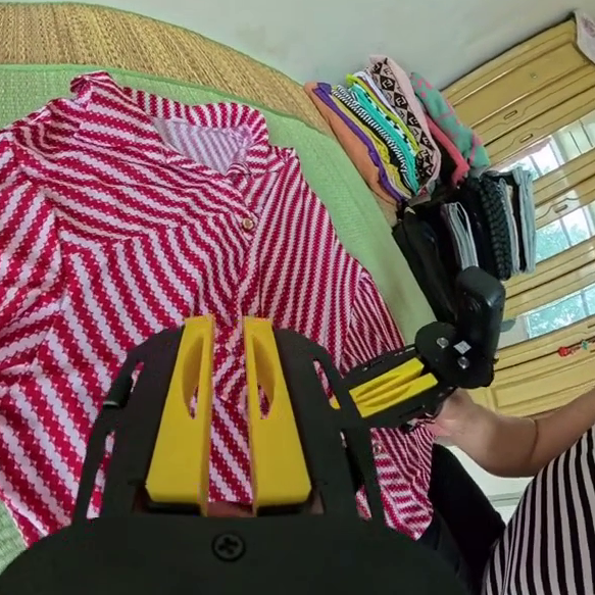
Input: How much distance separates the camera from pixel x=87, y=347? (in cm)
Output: Pixel x=87, y=347 sits about 14.0 centimetres away.
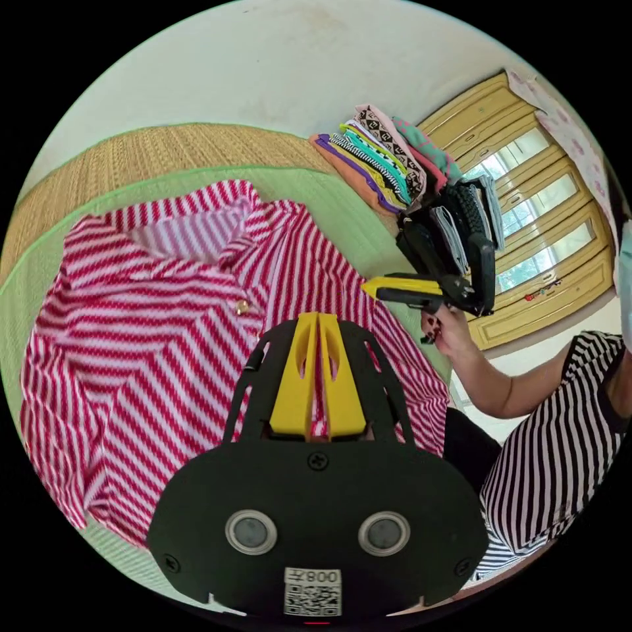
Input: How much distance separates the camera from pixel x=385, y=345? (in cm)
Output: Pixel x=385, y=345 sits about 30.1 centimetres away.
